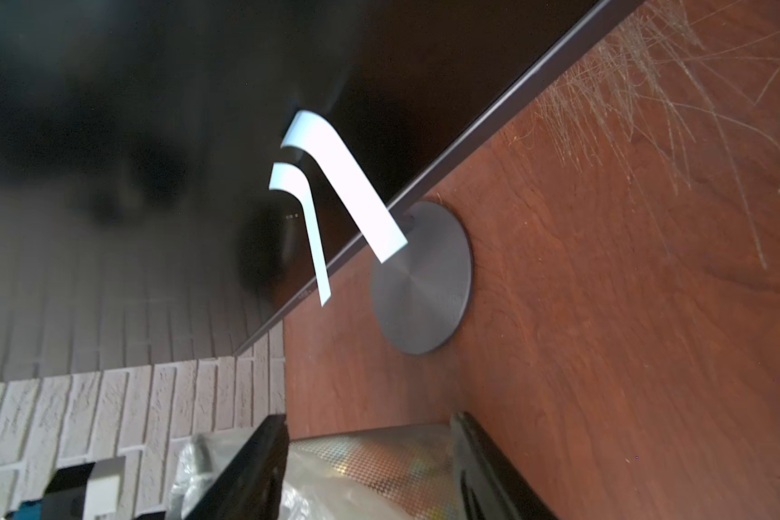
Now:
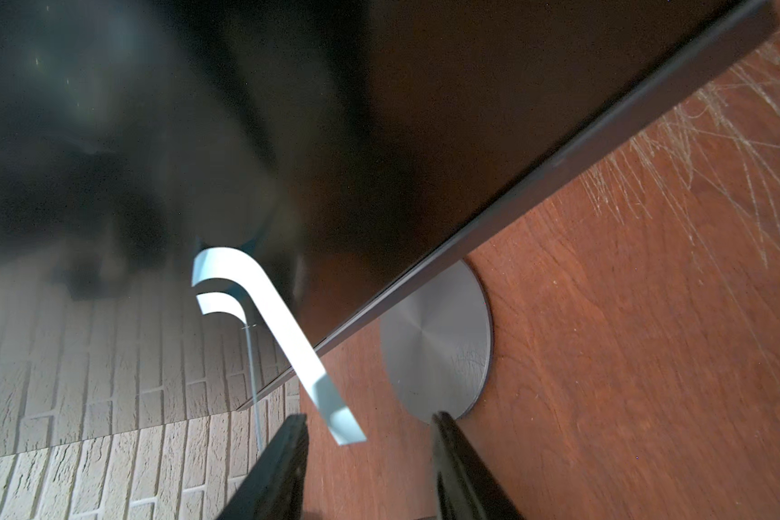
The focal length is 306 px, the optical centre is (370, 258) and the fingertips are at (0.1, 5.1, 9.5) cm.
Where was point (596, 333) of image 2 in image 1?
[555, 259]
